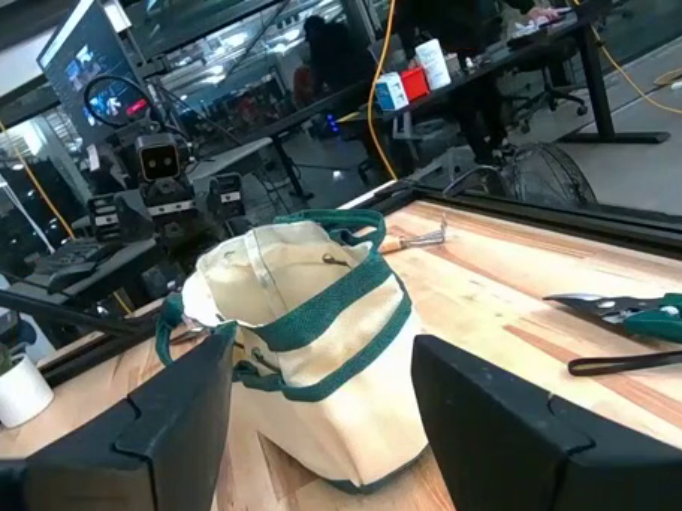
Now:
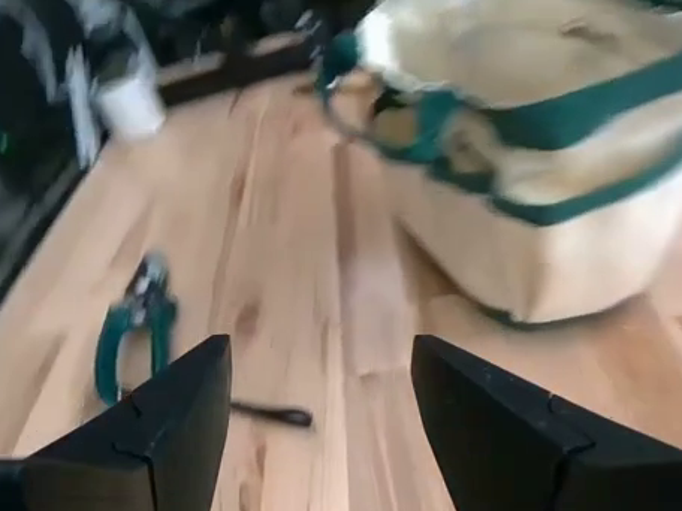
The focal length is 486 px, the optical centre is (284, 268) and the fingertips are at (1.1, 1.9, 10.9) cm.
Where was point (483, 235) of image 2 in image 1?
[295, 420]
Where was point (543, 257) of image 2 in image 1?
[335, 423]
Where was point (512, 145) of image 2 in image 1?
[276, 350]
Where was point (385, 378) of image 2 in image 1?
out of view
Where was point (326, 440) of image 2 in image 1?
out of view
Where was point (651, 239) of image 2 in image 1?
[408, 388]
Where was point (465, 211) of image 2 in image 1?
[278, 404]
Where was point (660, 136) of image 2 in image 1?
[382, 317]
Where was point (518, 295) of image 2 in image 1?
[343, 462]
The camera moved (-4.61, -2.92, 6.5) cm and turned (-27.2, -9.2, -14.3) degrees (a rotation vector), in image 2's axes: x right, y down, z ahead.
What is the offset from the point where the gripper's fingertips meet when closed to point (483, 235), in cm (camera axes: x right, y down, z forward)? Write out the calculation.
In image 1: (295, 420)
Lens distortion: small
Corrected for the turn = (295, 420) rotated by (27.2, 9.2, 14.3) degrees = (364, 194)
Disparity in x = 364 − 483 = -119 px
Pixels from centre = 364 − 284 = 80 px
Depth = (focal length × move right − pixels from centre × move ahead) / disparity = (486 × (-4.61) − 80 × 6.5) / (-119) = (-2240.46 − 520) / (-119) = -2760.46 / (-119) = 23.2 cm
Right of the camera = (x − centre x) × depth / focal length = (483 − 284) × 23.2 / 486 = 9.5 cm
Down from the camera = (y − centre y) × depth / focal length = (235 − 268) × 23.2 / 486 = -1.6 cm
From the fingertips = (right, down, depth) − fingertips = (9.5, -1.6, 23.2) − (1.1, 1.9, 10.9) = (8.4, -3.5, 12.3) cm
Between the fingers? no
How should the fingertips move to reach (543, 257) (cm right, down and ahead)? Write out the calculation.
In image 1: (335, 423)
Lens distortion: small
Corrected for the turn = (335, 423) rotated by (27.2, 9.2, 14.3) degrees = (402, 207)
Disparity in x = 402 − 543 = -141 px
Pixels from centre = 402 − 284 = 118 px
Depth = (focal length × move right − pixels from centre × move ahead) / disparity = (486 × (-4.61) − 118 × 6.5) / (-141) = (-2240.46 − 767) / (-141) = -3007.46 / (-141) = 21.3 cm
Right of the camera = (x − centre x) × depth / focal length = (543 − 284) × 21.3 / 486 = 11.4 cm
Down from the camera = (y − centre y) × depth / focal length = (257 − 268) × 21.3 / 486 = -0.5 cm
From the fingertips = (right, down, depth) − fingertips = (11.4, -0.5, 21.3) − (1.1, 1.9, 10.9) = (10.3, -2.4, 10.4) cm
Between the fingers? no
